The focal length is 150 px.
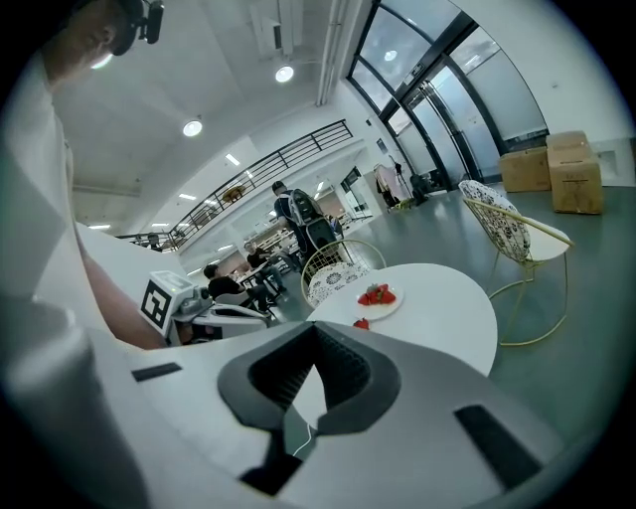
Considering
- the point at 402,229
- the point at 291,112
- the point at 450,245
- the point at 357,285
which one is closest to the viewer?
the point at 357,285

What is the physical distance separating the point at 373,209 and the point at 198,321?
5447 millimetres

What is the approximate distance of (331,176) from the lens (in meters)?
5.07

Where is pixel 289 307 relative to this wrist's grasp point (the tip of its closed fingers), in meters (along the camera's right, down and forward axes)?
(-0.444, 0.874, 2.254)

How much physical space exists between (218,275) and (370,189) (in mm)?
4881

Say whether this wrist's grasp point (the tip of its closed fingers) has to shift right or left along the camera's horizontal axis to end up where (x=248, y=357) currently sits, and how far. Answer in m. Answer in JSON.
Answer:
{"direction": "left", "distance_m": 0.023}

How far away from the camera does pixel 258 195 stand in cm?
442.1

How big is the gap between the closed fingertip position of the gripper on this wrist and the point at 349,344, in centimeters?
4.7

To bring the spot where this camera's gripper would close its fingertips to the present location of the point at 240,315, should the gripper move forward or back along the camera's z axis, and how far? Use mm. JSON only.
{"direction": "forward", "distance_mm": 119}

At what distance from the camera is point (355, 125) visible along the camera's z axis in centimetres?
403.9

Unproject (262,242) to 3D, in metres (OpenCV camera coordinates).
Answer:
(-1.844, -0.310, 4.935)

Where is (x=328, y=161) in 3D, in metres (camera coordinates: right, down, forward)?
(0.359, -2.866, 4.390)

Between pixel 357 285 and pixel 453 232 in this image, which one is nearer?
pixel 357 285

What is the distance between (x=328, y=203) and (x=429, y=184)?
11.156ft

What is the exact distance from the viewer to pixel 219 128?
3.24m

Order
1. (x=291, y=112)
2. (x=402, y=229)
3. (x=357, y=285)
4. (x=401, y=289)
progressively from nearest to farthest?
(x=401, y=289), (x=357, y=285), (x=402, y=229), (x=291, y=112)

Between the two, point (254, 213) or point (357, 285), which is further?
point (254, 213)

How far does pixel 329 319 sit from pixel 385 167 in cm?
461.3

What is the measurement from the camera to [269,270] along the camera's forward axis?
321.3 cm

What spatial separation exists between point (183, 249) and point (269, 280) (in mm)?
4271

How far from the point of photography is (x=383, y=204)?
15.325 ft

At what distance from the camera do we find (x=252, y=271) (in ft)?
8.67

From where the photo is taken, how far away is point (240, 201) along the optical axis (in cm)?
436.6

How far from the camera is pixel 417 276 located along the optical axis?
37.6cm

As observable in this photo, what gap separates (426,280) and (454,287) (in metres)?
0.08

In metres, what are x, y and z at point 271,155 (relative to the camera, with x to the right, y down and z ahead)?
(-1.469, -3.098, 4.293)

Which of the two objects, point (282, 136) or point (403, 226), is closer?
point (403, 226)
